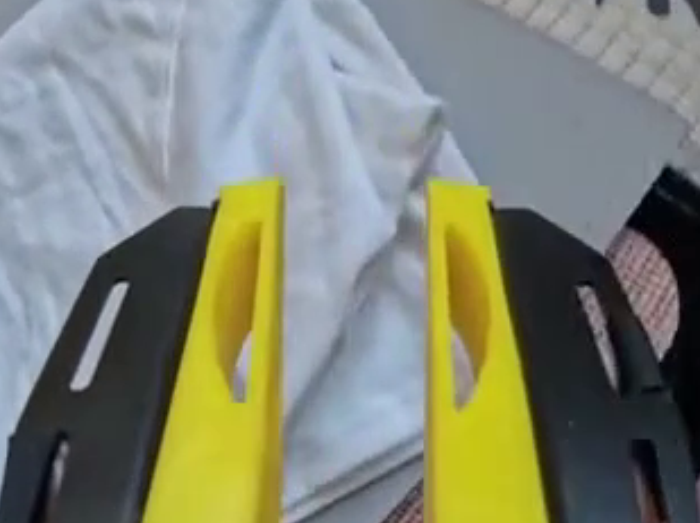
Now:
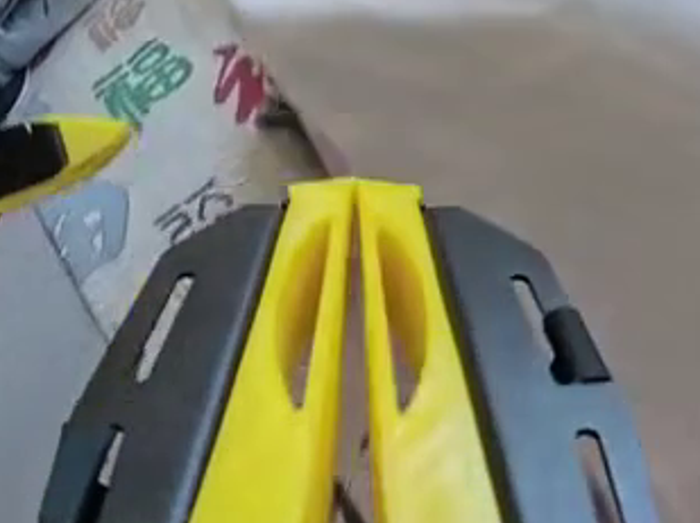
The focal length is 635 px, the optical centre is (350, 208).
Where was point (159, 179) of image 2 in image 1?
out of view
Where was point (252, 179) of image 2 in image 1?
out of view
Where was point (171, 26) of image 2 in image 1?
out of view
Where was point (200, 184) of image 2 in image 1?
out of view
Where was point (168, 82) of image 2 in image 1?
out of view
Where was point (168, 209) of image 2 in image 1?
out of view
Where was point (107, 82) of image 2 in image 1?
out of view
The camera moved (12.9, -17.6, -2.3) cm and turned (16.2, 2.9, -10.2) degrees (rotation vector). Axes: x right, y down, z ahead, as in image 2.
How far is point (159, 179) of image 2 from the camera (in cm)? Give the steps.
Same point in image 1: out of view, so can't triangulate
Depth by eye ≈ 47.6 cm
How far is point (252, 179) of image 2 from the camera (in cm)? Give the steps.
Same point in image 1: out of view, so can't triangulate
Depth by eye ≈ 44.8 cm
